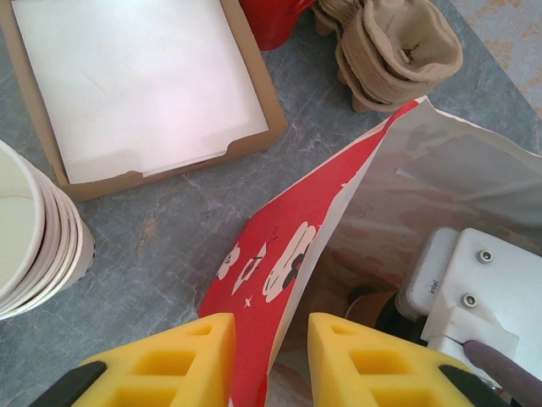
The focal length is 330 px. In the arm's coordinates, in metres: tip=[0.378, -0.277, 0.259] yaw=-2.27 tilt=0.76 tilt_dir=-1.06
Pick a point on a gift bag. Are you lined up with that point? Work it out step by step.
Gift bag: at (428, 170)
Going straight down, the gripper lands at: (262, 324)
Gap right in the picture ≈ 0.082 m
Gap up in the picture ≈ 0.062 m
Picture right, in the arm's axes = (cos(yaw), sin(yaw)) = (cos(-2.27), sin(-2.27)) = (-0.644, -0.765)
Picture up, in the arm's axes = (-sin(yaw), cos(yaw)) = (0.765, -0.644)
Move = gap right * picture right + gap up * picture up = 0.082 * (-0.644, -0.765) + 0.062 * (0.765, -0.644) = (-0.005, -0.103) m
Goal = tip + move = (0.378, -0.277) + (-0.005, -0.103) = (0.373, -0.380) m
Length of the move = sqrt((-0.005)^2 + (-0.103)^2) = 0.103 m
Lined up (within 0.02 m)? 0.103 >= 0.02, so no
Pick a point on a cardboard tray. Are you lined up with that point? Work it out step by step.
Cardboard tray: at (258, 142)
Going straight down, the gripper lands at: (262, 324)
Gap right in the picture ≈ 0.053 m
Gap up in the picture ≈ 0.152 m
Picture right, in the arm's axes = (cos(yaw), sin(yaw)) = (cos(-2.27), sin(-2.27)) = (-0.644, -0.765)
Picture up, in the arm's axes = (-sin(yaw), cos(yaw)) = (0.765, -0.644)
Move = gap right * picture right + gap up * picture up = 0.053 * (-0.644, -0.765) + 0.152 * (0.765, -0.644) = (0.082, -0.138) m
Goal = tip + move = (0.378, -0.277) + (0.082, -0.138) = (0.460, -0.415) m
Length of the move = sqrt(0.082^2 + (-0.138)^2) = 0.161 m
Lined up (within 0.02 m)? 0.161 >= 0.02, so no
